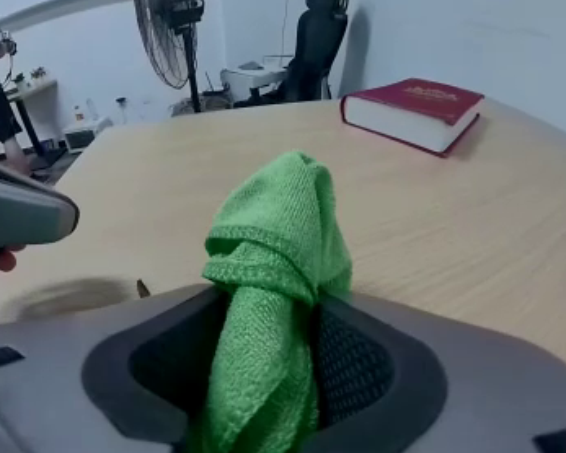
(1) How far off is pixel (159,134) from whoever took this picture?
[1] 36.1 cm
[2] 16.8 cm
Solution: 1
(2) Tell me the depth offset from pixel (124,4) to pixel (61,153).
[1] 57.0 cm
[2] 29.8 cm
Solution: 1
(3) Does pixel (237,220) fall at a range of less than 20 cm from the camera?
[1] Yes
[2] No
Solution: 1
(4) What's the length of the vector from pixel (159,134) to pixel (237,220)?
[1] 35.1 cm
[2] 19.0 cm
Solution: 1
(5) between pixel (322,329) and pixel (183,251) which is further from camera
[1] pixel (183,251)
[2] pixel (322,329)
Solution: 1
